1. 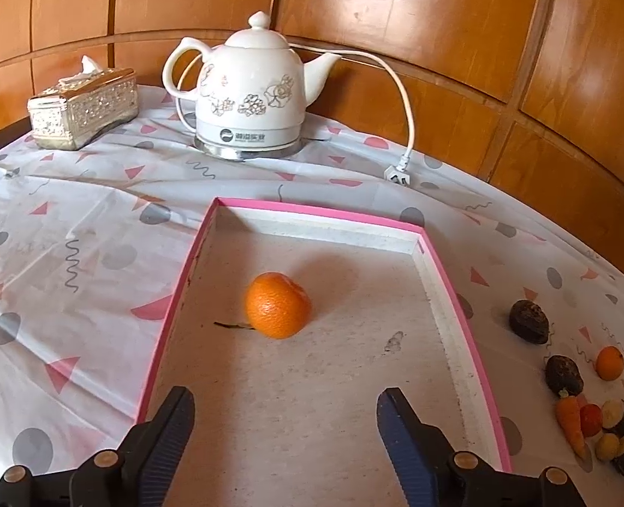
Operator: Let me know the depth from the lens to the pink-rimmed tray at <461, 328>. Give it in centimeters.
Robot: 20.5
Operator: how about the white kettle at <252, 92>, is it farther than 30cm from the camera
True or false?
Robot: True.
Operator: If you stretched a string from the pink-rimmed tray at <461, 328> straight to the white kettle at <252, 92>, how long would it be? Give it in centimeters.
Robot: 32.6
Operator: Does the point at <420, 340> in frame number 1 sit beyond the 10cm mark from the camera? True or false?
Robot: True.
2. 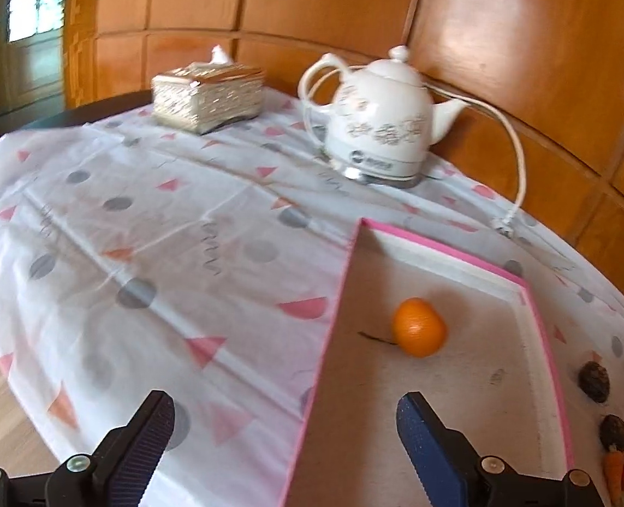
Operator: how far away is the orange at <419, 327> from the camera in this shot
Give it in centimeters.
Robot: 20.0
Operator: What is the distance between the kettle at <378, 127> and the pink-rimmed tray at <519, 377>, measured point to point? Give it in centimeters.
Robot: 31.8
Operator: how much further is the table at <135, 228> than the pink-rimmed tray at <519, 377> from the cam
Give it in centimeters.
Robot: 4.6
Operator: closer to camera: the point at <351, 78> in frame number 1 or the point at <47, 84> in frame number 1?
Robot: point at <351, 78> in frame number 1
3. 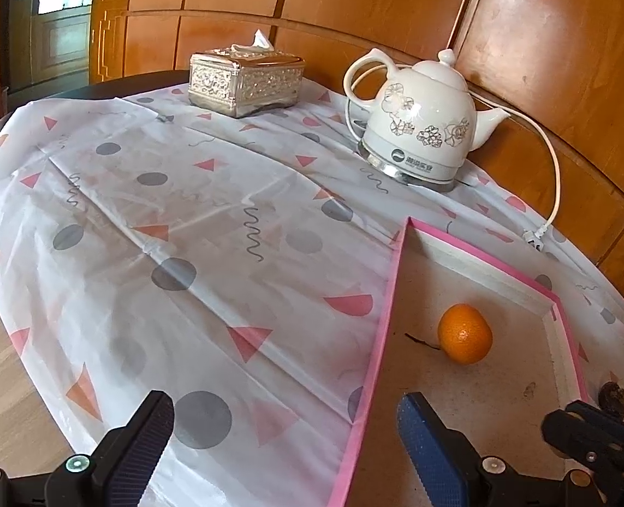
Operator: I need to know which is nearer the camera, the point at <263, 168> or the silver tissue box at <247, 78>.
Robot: point at <263, 168>
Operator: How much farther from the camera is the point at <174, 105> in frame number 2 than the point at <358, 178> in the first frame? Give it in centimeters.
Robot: 10.3
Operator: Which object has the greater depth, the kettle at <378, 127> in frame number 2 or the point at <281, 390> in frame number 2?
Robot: kettle at <378, 127> in frame number 2
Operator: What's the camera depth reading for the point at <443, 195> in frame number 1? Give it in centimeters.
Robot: 43.7
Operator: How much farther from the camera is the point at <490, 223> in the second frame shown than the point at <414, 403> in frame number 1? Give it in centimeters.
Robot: 22.9
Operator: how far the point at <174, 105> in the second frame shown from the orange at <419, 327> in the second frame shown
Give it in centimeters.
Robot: 47.1
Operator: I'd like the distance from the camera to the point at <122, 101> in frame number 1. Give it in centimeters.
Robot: 45.1
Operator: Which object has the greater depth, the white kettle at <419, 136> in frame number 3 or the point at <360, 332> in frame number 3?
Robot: white kettle at <419, 136> in frame number 3
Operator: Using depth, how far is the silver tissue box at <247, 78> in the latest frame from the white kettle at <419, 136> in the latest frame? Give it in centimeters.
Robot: 25.3
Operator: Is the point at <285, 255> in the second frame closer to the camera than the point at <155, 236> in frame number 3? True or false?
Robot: False.
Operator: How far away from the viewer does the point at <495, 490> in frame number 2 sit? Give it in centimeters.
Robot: 5.5
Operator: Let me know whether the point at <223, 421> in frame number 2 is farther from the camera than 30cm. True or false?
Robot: False.
